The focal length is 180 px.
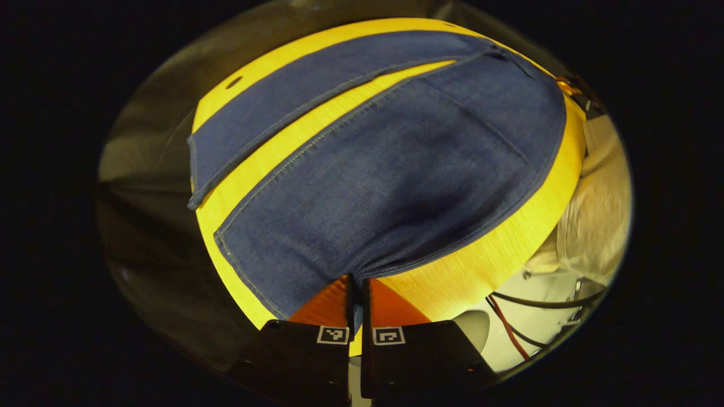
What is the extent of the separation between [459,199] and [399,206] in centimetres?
4.7

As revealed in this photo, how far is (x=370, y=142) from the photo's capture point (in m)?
0.14

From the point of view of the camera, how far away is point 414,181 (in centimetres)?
13.4

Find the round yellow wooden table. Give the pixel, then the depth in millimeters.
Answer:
(486,260), 112 millimeters

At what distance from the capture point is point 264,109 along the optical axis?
0.17m

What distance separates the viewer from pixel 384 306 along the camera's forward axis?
0.09m

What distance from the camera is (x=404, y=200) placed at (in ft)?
0.43

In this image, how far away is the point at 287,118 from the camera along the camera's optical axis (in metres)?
0.16

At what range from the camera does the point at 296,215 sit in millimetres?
143

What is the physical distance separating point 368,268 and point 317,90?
0.22 m

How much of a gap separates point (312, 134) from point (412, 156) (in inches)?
3.81

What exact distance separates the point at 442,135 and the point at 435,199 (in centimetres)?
6.8

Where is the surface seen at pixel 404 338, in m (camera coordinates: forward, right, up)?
(0.055, 0.018, -0.063)

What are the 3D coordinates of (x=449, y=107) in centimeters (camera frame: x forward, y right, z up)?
(14.1, 8.8, 11.3)

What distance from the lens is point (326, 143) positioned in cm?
14.8

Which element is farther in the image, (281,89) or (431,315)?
(281,89)
